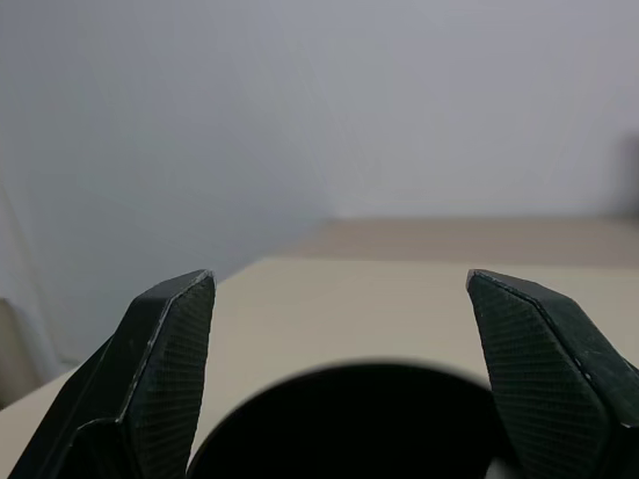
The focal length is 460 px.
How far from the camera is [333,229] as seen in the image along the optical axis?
29.59 inches

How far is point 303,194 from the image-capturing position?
818 millimetres

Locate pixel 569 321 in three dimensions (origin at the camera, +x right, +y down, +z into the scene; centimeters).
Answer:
(3.9, 1.3, 7.2)

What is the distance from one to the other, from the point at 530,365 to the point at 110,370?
6.5 cm

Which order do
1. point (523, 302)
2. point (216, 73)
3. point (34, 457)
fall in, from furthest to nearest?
point (216, 73), point (523, 302), point (34, 457)

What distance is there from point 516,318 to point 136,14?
92.2 centimetres

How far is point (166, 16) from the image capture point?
79.3 cm

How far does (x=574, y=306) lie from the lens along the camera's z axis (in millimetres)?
75

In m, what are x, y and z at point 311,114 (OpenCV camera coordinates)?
(-0.015, -0.211, 0.773)

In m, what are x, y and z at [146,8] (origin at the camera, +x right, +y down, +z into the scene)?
(-0.309, -0.414, 0.802)

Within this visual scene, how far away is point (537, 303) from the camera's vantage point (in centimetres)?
7.7

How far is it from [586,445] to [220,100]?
82.4 centimetres

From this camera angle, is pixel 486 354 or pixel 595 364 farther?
pixel 486 354

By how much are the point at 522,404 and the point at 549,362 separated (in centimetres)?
1.3

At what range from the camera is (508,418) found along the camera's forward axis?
0.279 ft

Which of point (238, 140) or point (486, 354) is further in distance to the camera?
point (238, 140)

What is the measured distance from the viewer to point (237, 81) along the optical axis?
31.04 inches

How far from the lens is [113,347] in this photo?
0.214 feet

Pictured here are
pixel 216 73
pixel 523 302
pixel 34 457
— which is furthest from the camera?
pixel 216 73

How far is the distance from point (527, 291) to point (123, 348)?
67 mm

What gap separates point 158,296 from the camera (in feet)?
0.25

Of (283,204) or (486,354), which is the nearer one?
(486,354)

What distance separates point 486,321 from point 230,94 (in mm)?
778
